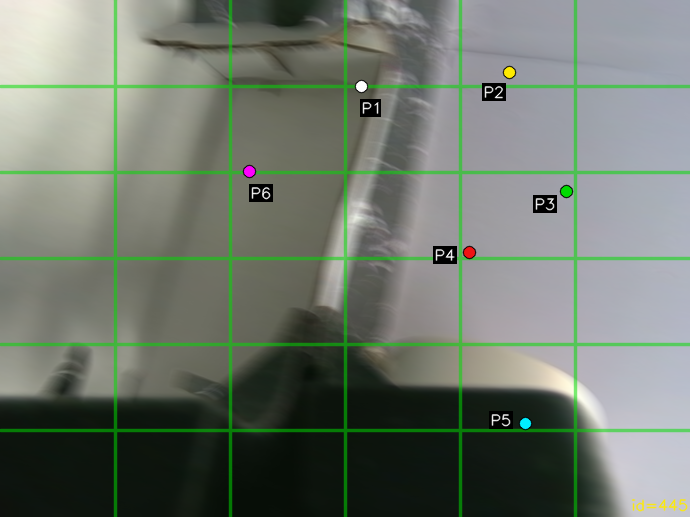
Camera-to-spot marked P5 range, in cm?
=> 3.2 centimeters
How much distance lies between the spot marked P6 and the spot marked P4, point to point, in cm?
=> 43.2 centimeters
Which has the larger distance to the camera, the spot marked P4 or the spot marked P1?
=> the spot marked P4
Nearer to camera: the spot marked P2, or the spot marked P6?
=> the spot marked P6
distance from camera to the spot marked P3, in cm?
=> 52.7 centimeters
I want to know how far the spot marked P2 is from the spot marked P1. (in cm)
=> 44.0 centimeters
